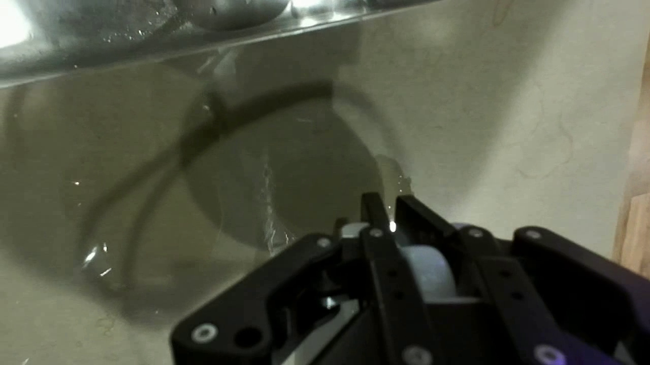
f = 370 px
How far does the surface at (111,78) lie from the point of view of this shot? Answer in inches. about 7.2 inches
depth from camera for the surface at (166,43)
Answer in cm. about 33.9 centimetres
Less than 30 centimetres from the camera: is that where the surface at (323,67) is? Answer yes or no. yes
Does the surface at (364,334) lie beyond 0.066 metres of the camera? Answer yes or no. yes
